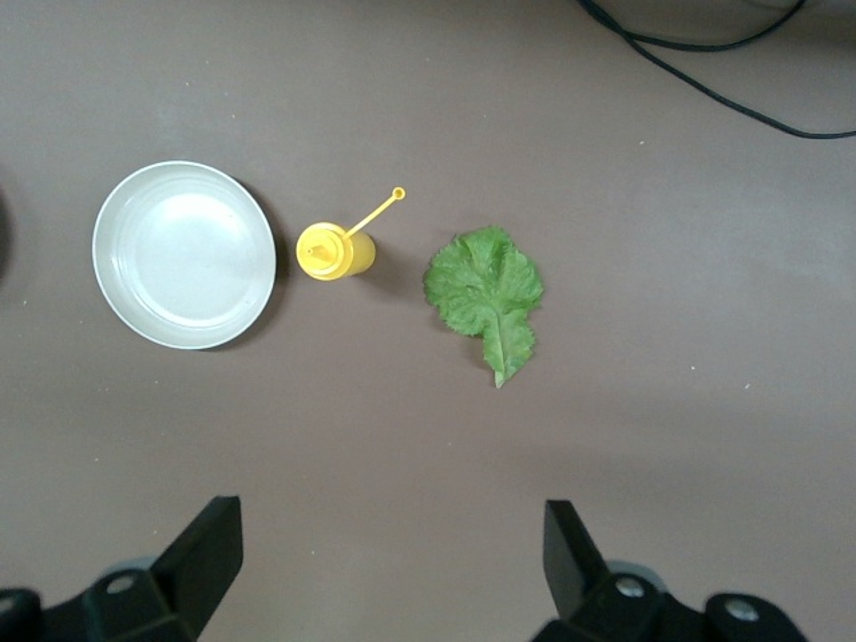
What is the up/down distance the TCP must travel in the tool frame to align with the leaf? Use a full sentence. The vertical component of the leaf's offset from the gripper axis, in the wrist image, is 5.6 centimetres up.
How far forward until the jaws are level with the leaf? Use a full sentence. The leaf lies ahead of the gripper tips, along the gripper axis, by 38.9 centimetres.
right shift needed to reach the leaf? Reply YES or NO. YES
